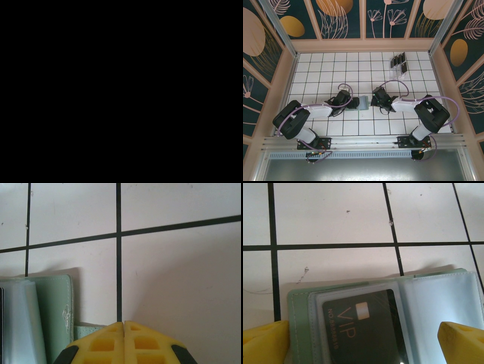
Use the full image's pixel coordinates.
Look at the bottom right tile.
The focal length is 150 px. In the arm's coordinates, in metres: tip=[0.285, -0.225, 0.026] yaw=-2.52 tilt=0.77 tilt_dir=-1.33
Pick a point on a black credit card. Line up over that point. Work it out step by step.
Black credit card: at (363, 334)
Going straight down, the gripper lands at: (361, 327)
Offset right in the image ≈ 0.002 m
Offset up in the image ≈ -0.004 m
Image right, in the arm's axes = (cos(yaw), sin(yaw)) = (cos(-2.52), sin(-2.52)) = (-0.813, -0.582)
Image up, in the arm's axes = (-sin(yaw), cos(yaw)) = (0.582, -0.813)
Move = offset right × image right + offset up × image up = 0.002 × (-0.813, -0.582) + (-0.004) × (0.582, -0.813) = (-0.004, 0.002) m
Goal = tip + move = (0.285, -0.225) + (-0.004, 0.002) = (0.281, -0.223) m
Distance to move = √((-0.004)² + 0.002²) = 0.004 m
Lined up already (within 0.02 m)? 0.004 < 0.02, so yes
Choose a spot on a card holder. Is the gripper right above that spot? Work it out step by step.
Card holder: at (298, 307)
Going straight down, the gripper lands at: (361, 327)
Offset right in the image ≈ -0.040 m
Offset up in the image ≈ 0.013 m
Image right, in the arm's axes = (cos(yaw), sin(yaw)) = (cos(-2.52), sin(-2.52)) = (-0.813, -0.582)
Image up, in the arm's axes = (-sin(yaw), cos(yaw)) = (0.582, -0.813)
Move = offset right × image right + offset up × image up = -0.040 × (-0.813, -0.582) + 0.013 × (0.582, -0.813) = (0.040, 0.013) m
Goal = tip + move = (0.285, -0.225) + (0.040, 0.013) = (0.325, -0.212) m
Distance to move = √(0.040² + 0.013²) = 0.042 m
Lined up (within 0.02 m)? 0.042 ≥ 0.02, so no
